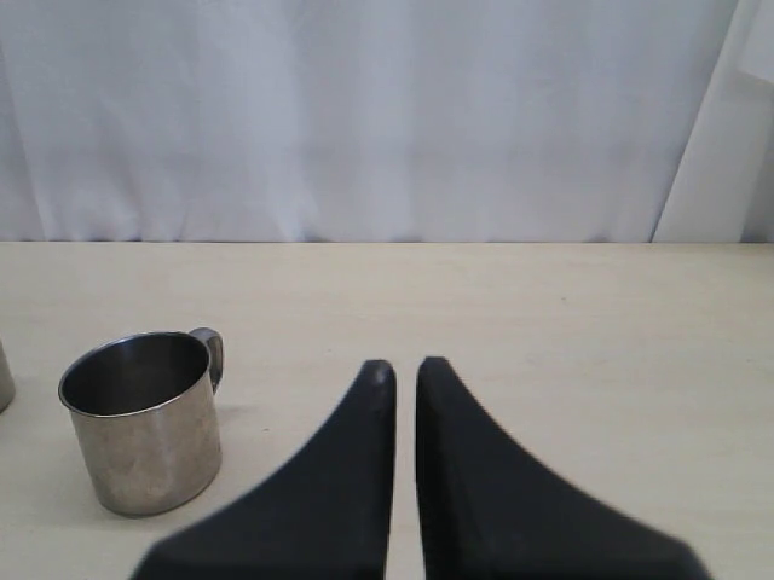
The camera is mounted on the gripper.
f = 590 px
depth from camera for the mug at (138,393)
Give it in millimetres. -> 402
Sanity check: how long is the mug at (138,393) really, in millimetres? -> 111
